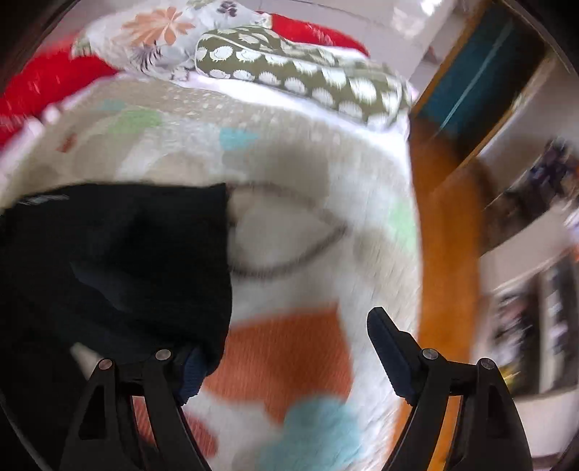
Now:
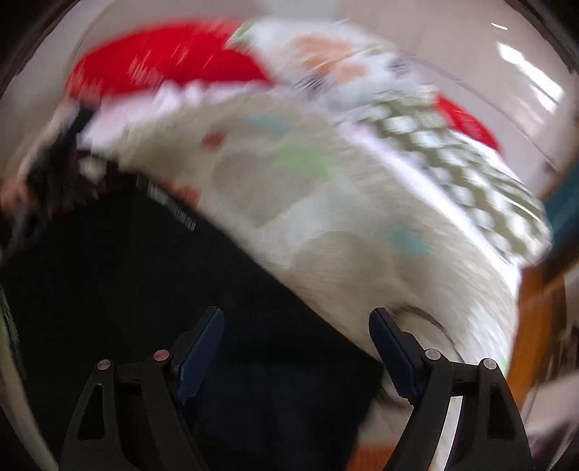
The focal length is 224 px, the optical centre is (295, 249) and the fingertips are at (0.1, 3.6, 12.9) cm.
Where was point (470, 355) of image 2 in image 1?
[341, 205]
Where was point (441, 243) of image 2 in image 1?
[276, 128]
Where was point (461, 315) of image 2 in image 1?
[315, 177]
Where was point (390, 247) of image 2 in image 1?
[221, 148]
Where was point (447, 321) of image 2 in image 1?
[299, 185]
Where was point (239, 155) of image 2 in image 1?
[87, 144]
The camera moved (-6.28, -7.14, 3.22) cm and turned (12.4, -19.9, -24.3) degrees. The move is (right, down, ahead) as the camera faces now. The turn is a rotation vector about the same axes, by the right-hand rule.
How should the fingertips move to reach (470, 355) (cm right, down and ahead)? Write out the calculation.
Same point in image 1: (341, 205)
Lens distortion: too large to triangulate
Depth ~ 16.1 cm
Right of the camera ~ 18.6 cm
Down from the camera ~ 11.1 cm
Offset = (right, down, depth) - fingertips = (18.6, 11.1, 16.1) - (0.1, 3.6, 12.9) = (18.5, 7.5, 3.2) cm
Between the fingers? no
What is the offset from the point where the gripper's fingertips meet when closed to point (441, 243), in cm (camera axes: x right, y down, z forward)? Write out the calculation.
Same point in image 1: (276, 128)
Lens distortion: too large to triangulate
Depth ~ 24.4 cm
Right of the camera ~ 18.9 cm
Down from the camera ~ -0.8 cm
Offset = (right, down, depth) - fingertips = (18.9, -0.8, 24.4) - (0.1, 3.6, 12.9) = (18.8, -4.4, 11.5) cm
Between the fingers? no
